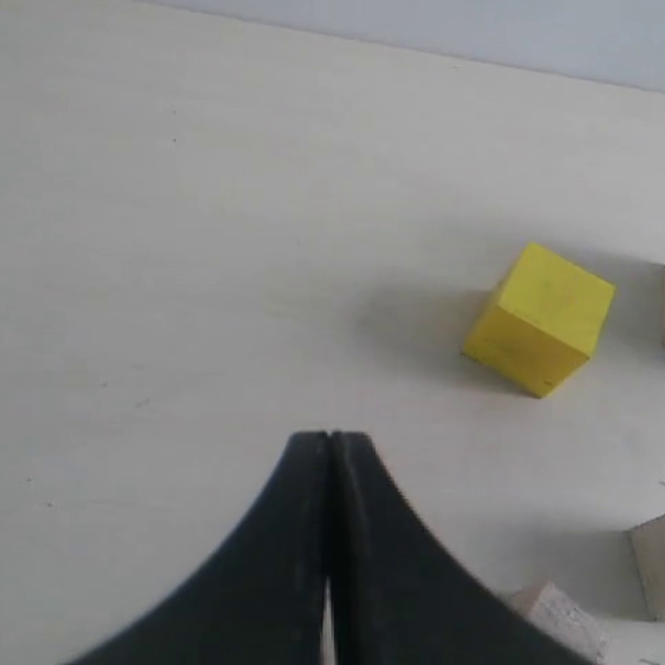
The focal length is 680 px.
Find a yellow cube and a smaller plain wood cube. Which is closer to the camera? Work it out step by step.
Yellow cube: pixel (535, 333), depth ≈ 39.8 cm
Smaller plain wood cube: pixel (542, 603), depth ≈ 33.2 cm
Comparison: 33.2 < 39.8
Answer: smaller plain wood cube
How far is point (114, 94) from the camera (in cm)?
50.2
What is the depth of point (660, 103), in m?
0.642
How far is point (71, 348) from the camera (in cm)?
39.1
